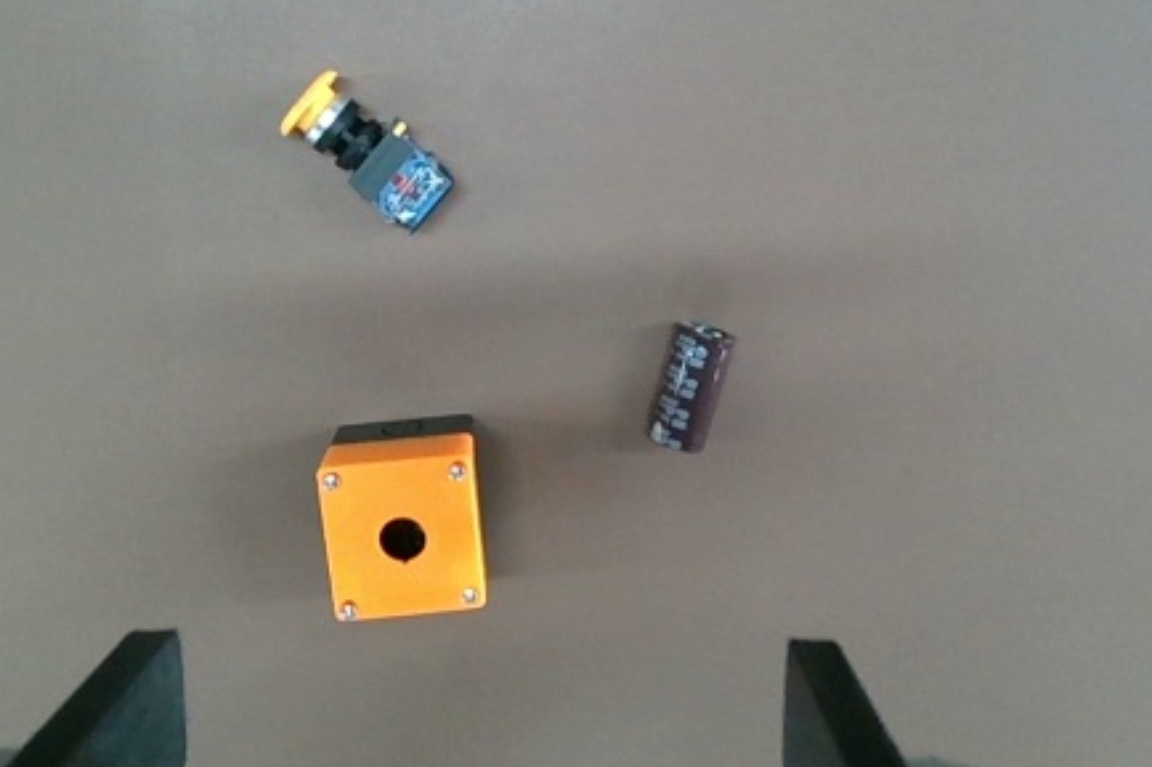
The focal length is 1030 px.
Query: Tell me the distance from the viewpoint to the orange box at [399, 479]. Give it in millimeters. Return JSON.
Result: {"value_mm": 474}
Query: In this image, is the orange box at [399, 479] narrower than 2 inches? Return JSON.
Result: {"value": false}
